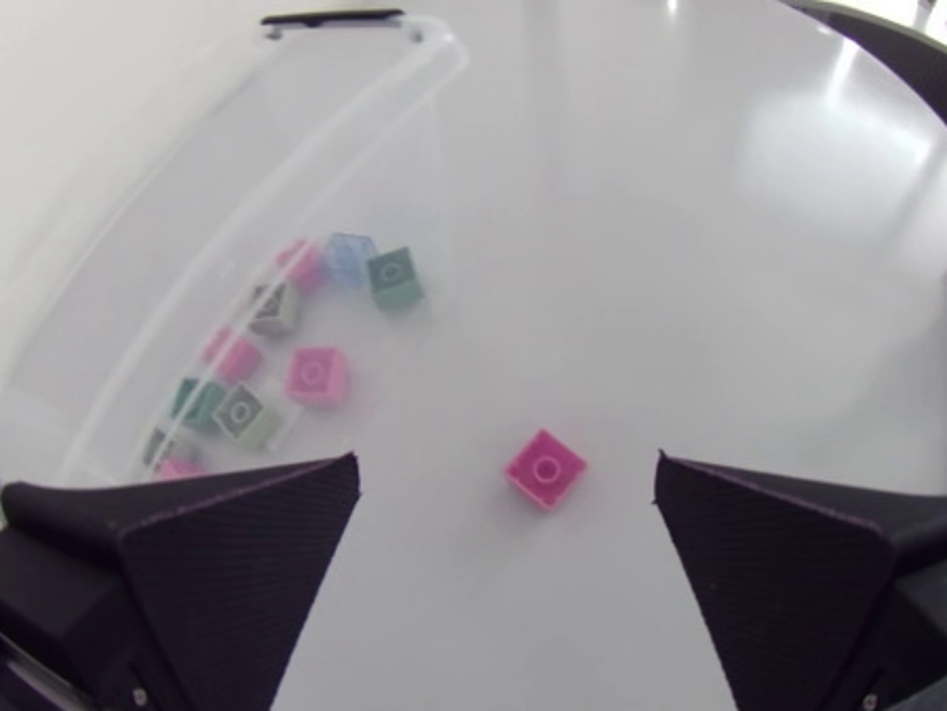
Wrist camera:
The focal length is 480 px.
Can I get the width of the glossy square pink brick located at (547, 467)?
3.1 cm.
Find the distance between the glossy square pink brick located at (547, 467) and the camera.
24.0 cm.
